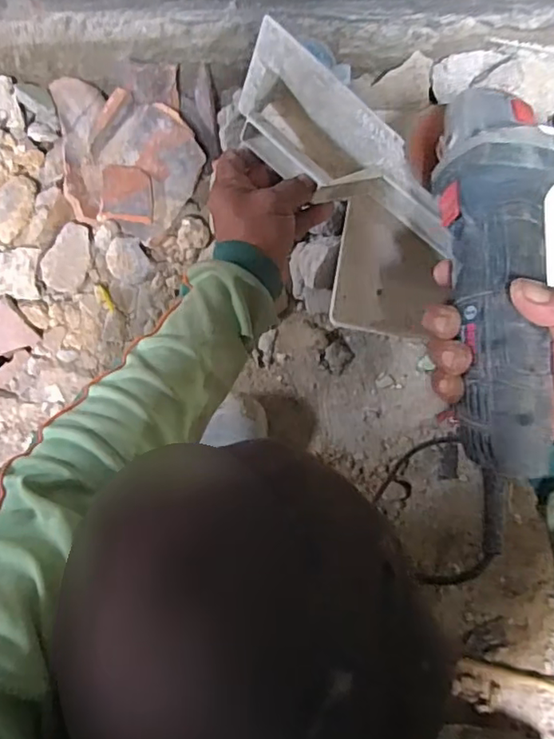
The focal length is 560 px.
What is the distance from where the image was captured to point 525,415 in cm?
36.6

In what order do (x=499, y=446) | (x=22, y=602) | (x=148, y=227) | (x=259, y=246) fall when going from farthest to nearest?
(x=148, y=227) → (x=259, y=246) → (x=499, y=446) → (x=22, y=602)

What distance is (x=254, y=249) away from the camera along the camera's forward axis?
43.9cm

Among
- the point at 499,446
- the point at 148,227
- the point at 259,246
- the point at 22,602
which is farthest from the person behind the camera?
the point at 148,227

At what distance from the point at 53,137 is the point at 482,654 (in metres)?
0.770

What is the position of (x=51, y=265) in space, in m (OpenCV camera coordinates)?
(-0.271, -0.125, 0.637)

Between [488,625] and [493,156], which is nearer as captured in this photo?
[493,156]

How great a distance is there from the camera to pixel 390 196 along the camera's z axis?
1.657ft

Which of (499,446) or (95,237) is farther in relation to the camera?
(95,237)

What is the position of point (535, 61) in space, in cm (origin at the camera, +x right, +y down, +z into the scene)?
(25.5, -31.4, 60.2)

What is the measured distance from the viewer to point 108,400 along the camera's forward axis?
0.375 m

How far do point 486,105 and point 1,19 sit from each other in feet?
1.693

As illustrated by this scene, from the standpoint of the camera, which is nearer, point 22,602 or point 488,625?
point 22,602

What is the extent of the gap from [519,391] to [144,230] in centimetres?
44.8

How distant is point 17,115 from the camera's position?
63.0cm

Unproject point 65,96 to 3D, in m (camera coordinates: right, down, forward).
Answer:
(-0.260, -0.336, 0.647)

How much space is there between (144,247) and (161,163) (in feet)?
0.321

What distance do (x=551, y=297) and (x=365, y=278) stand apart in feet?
0.671

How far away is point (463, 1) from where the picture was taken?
0.555m

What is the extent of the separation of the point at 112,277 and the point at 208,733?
504 mm

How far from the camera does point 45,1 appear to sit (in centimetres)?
54.9

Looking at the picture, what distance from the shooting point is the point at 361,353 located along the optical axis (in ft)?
2.114

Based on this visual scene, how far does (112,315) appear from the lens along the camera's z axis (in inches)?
25.97
